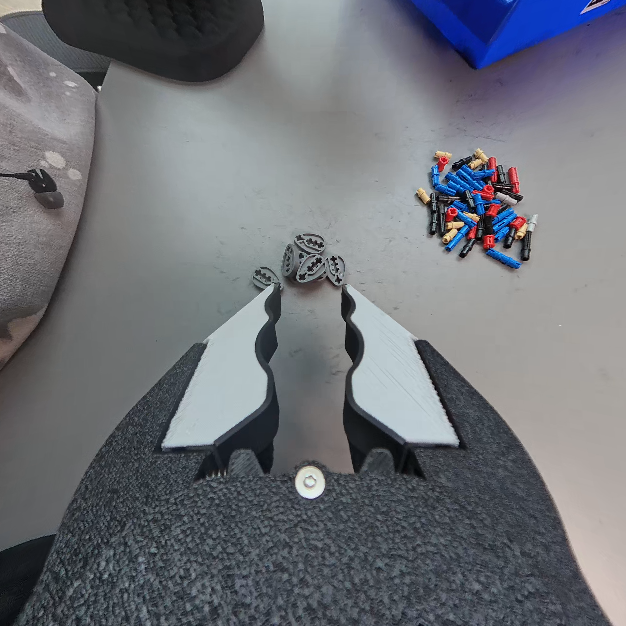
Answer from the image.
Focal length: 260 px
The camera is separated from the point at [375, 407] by 0.071 meters.
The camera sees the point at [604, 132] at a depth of 0.228 meters.
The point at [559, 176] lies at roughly 0.214 meters from the camera.
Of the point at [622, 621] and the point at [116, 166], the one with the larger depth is the point at [116, 166].
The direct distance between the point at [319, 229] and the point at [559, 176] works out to 0.203 meters.
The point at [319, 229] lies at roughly 0.193 meters from the camera.
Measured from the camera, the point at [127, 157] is 0.202 meters away.
